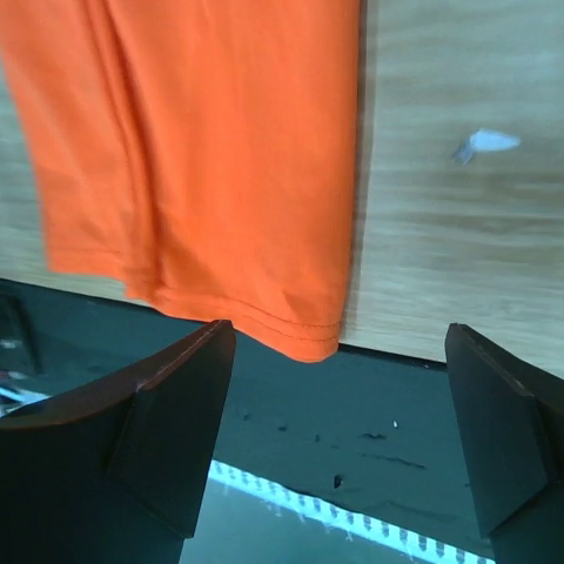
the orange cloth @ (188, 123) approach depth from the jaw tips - 10.8 cm
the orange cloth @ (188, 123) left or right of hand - Left
